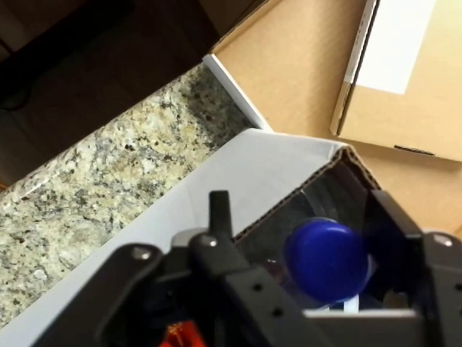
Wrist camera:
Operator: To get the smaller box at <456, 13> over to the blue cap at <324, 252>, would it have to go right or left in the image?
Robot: left
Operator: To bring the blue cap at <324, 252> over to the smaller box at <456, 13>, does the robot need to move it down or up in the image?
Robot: up
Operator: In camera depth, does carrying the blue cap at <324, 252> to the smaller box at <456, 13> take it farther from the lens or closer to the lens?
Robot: farther
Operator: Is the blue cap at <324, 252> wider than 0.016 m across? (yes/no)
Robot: yes
